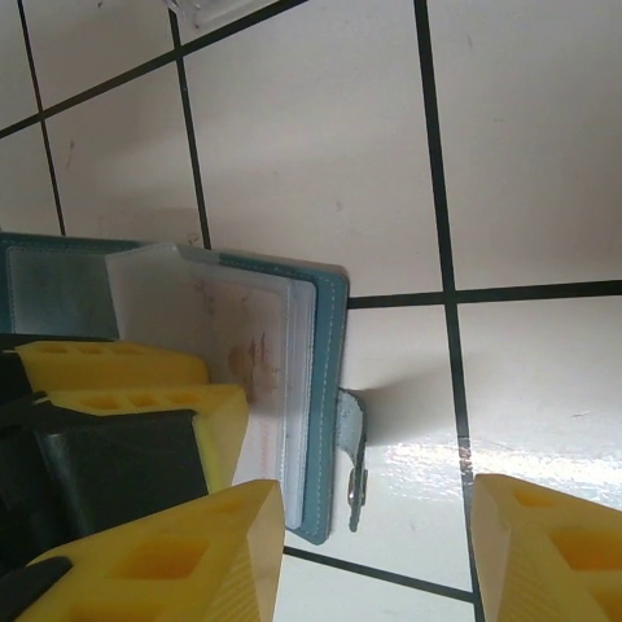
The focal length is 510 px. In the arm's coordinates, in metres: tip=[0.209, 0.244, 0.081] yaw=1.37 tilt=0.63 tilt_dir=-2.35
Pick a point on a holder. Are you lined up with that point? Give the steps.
Holder: at (329, 388)
Where the gripper would land if it went straight down: (498, 402)
Error right in the picture ≈ -0.058 m
Error up in the picture ≈ -0.002 m
Picture right, in the arm's axes = (cos(yaw), sin(yaw)) = (cos(1.37), sin(1.37)) = (0.199, 0.980)
Picture up, in the arm's axes = (-sin(yaw), cos(yaw)) = (-0.980, 0.199)
Move = error right × picture right + error up × picture up = -0.058 × (0.199, 0.980) + (-0.002) × (-0.980, 0.199) = (-0.010, -0.057) m
New position = tip + move = (0.209, 0.244) + (-0.010, -0.057) = (0.199, 0.187) m
Distance to move = √((-0.010)² + (-0.057)²) = 0.058 m
Lined up (within 0.02 m)? 0.058 ≥ 0.02, so no
